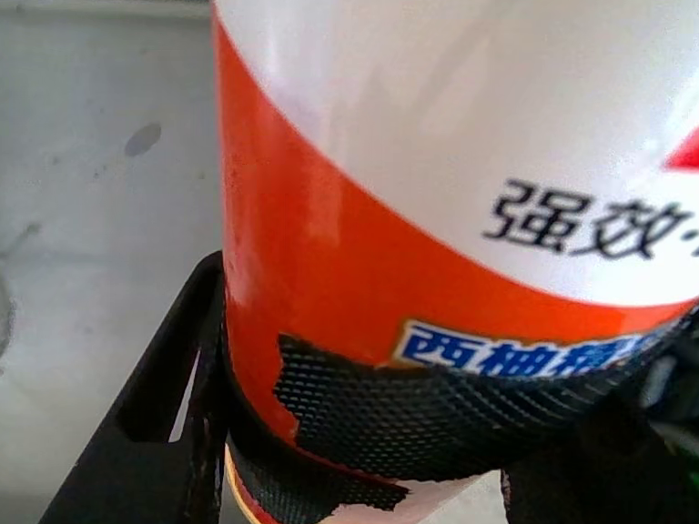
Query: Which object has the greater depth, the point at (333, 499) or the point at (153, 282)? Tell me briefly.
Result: The point at (153, 282), by depth.
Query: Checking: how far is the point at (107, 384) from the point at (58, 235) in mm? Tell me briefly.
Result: Somewhere around 124 mm.
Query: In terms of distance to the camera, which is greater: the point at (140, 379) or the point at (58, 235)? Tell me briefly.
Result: The point at (58, 235), by depth.
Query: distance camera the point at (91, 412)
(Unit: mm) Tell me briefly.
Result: I'd estimate 455 mm.
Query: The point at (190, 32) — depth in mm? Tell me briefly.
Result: It's roughly 448 mm from the lens.
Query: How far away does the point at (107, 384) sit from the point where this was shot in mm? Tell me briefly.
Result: It's 455 mm away.
